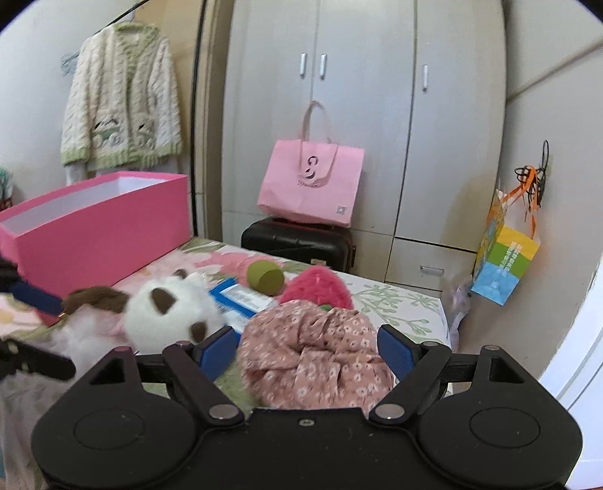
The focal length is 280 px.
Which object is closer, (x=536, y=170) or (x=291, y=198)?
(x=536, y=170)

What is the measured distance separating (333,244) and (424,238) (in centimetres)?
36.9

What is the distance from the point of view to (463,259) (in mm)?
948

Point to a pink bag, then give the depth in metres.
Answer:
[311,188], 0.857 metres

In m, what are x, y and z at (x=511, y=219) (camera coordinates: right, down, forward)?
(0.474, -0.110, 0.513)

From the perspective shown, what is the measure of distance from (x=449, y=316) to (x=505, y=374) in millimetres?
991

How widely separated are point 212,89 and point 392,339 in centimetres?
132.8

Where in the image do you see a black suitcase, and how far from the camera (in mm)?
(297, 242), 848 mm

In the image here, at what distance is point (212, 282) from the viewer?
333mm

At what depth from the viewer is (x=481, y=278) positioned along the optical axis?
1.889ft

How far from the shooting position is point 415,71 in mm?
717

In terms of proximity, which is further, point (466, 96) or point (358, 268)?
point (358, 268)

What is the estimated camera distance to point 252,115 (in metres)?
0.922

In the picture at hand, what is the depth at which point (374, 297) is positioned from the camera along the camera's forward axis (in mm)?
338

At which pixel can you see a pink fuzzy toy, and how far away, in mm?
(316, 288), 229 mm

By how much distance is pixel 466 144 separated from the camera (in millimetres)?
777

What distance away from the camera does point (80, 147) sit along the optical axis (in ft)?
2.254

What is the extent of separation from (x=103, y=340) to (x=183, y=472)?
19.3 cm

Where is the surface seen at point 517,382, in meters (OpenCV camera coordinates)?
(0.063, 0.034, 0.060)

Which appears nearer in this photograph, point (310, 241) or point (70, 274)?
point (70, 274)

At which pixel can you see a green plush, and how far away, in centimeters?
(266, 278), 30.5 centimeters
